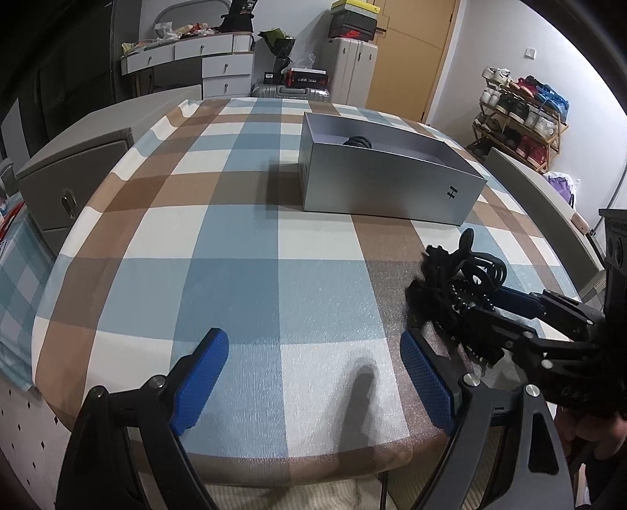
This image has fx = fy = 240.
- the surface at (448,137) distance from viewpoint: 530 millimetres
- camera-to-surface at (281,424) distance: 100 millimetres
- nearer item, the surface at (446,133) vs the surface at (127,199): the surface at (127,199)
